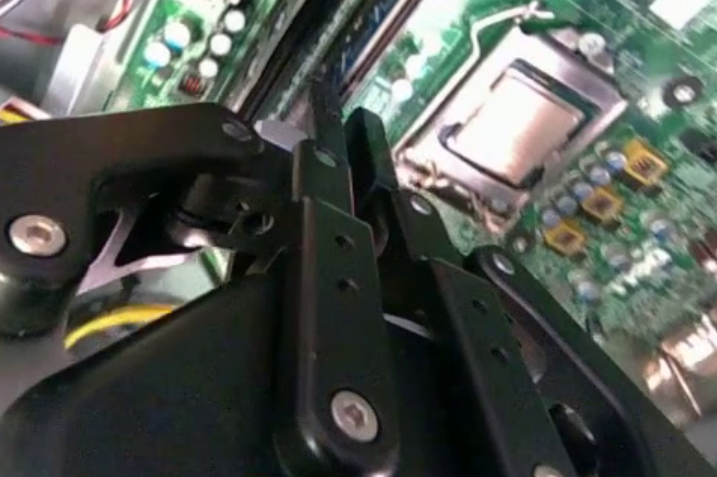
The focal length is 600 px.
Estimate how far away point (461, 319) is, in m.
0.087
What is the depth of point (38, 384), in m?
0.061
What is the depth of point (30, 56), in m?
0.213
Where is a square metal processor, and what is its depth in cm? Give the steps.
Position in the image: (521, 124)
Endpoints: (485, 169), (548, 92)
Apparent size = √((548 − 485)² + (169 − 92)²) = 99 px
True size ≈ 3.2 cm
Depth = focal length × true size ÷ apparent size = 600 × 3.2 ÷ 99 = 19.4 cm
